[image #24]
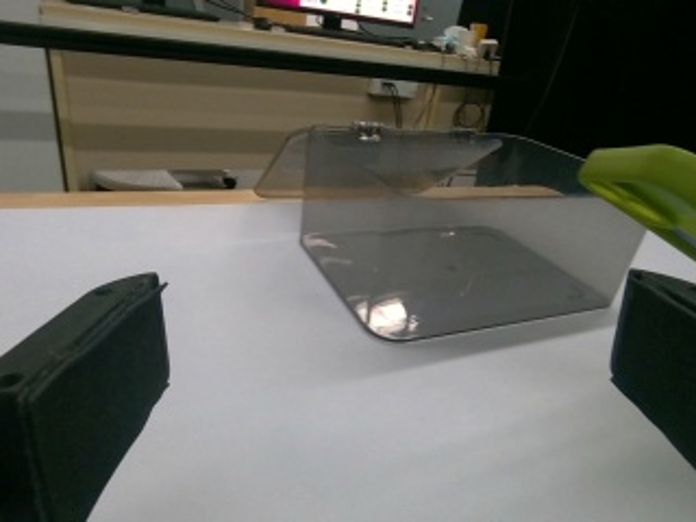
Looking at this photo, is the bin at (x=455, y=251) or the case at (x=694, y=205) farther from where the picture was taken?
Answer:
bin
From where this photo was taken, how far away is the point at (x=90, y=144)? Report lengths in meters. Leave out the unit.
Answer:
1.318
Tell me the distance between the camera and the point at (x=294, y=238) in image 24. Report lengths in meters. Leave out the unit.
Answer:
0.417
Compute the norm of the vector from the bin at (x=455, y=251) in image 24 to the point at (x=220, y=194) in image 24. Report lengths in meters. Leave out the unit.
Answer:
0.341
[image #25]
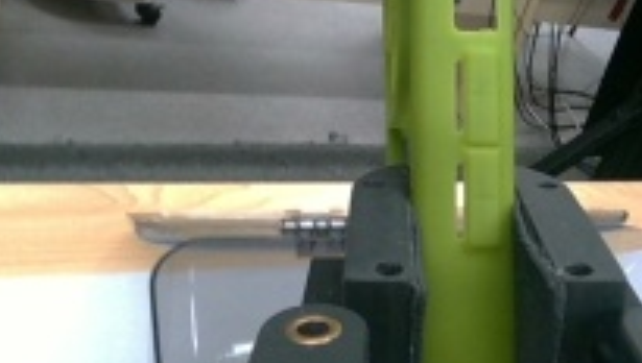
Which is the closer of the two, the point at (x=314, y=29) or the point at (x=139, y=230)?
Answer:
point at (x=139, y=230)
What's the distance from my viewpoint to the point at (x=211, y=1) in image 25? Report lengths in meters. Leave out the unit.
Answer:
2.080
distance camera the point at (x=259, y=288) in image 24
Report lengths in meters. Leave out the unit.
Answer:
0.336
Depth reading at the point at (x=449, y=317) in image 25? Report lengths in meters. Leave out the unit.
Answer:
0.091
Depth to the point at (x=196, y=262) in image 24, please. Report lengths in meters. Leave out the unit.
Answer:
0.357
